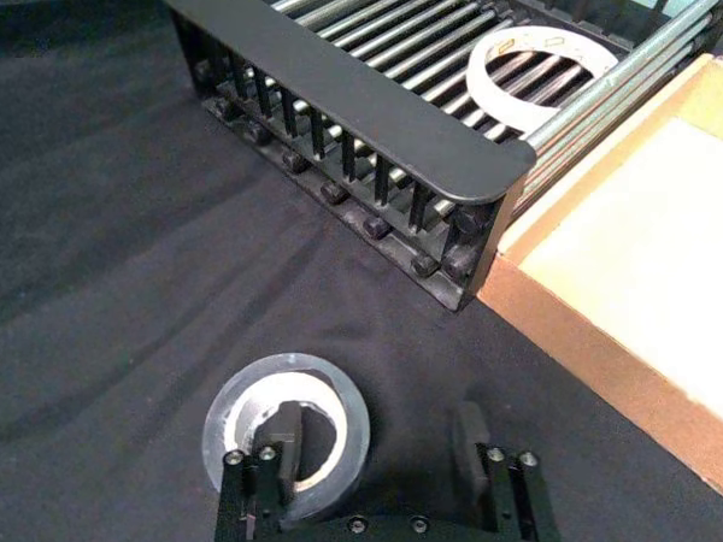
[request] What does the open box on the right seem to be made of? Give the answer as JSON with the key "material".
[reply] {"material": "cardboard"}
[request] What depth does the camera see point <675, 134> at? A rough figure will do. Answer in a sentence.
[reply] Relative to the camera, point <675, 134> sits at a depth of 11 inches.
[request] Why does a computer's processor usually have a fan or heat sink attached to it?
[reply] It carries heat away so the processor doesn't overheat and slow down or get damaged.
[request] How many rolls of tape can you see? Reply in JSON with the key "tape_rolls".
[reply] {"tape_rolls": 2}
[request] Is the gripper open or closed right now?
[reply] It's open.
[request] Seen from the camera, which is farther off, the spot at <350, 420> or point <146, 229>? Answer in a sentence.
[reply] Of the spot at <350, 420> and point <146, 229>, the more distant from the viewpoint is point <146, 229>.
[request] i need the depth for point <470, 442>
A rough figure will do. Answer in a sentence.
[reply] In this image, the depth of point <470, 442> is roughly 6 inches.
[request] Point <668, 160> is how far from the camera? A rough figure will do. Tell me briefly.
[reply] The camera is separated from point <668, 160> by 11 inches.
